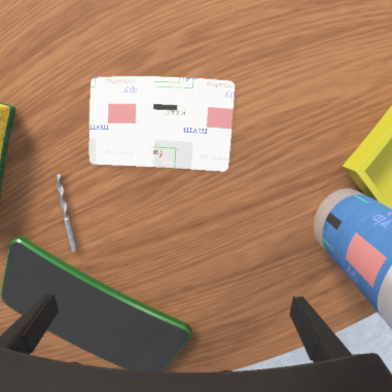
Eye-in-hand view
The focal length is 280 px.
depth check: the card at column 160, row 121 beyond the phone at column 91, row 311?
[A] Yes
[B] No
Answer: B
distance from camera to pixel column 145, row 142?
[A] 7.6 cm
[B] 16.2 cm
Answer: B
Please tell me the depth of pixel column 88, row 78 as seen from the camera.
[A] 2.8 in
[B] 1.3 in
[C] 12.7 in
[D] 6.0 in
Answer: D
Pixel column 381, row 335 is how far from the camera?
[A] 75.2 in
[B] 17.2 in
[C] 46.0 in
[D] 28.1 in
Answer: C
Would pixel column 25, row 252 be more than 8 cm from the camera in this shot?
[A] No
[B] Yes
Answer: B
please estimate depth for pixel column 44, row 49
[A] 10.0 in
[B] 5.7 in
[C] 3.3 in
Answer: B
